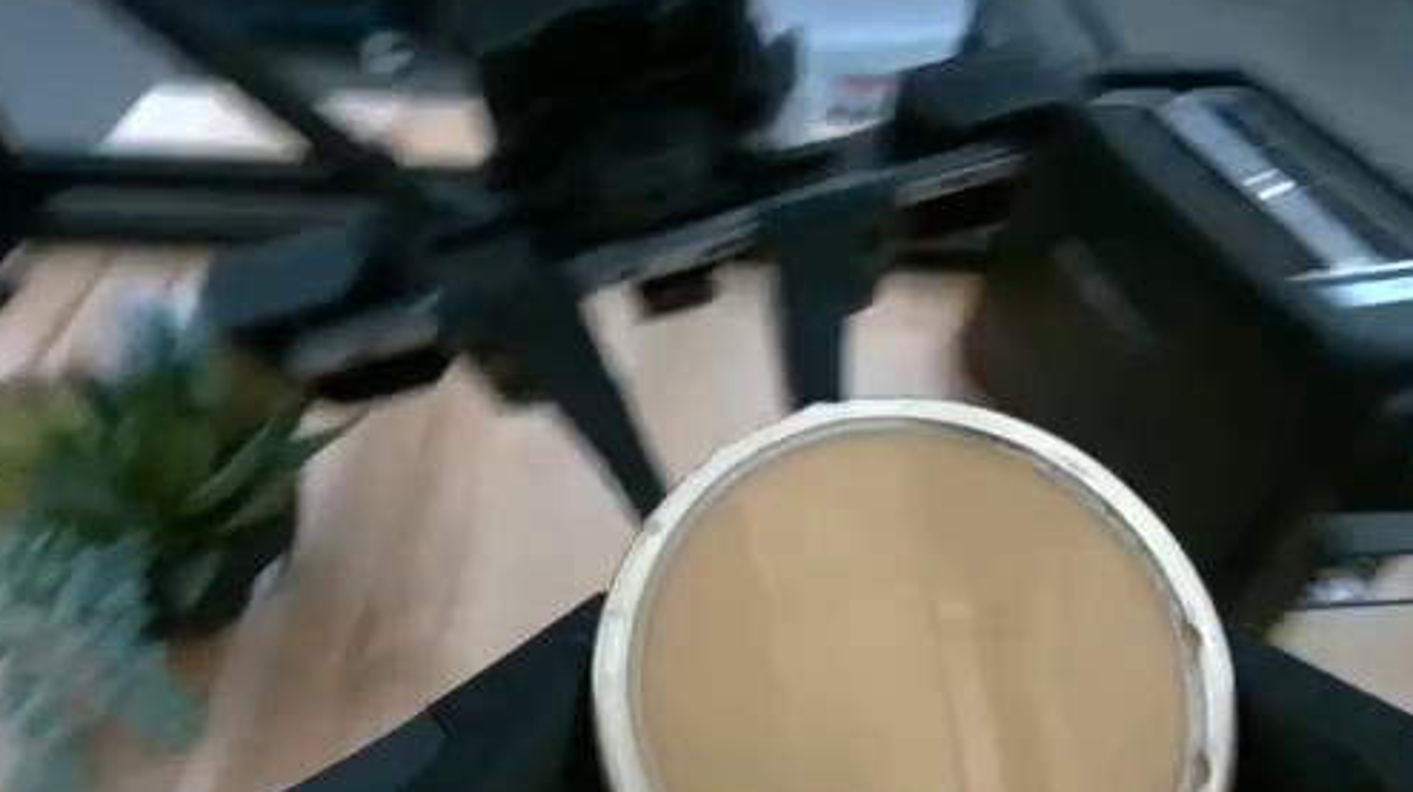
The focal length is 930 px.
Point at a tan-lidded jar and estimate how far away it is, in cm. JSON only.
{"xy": [913, 701], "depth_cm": 8.6}
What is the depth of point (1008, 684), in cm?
8.6
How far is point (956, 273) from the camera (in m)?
0.572
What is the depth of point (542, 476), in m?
0.427
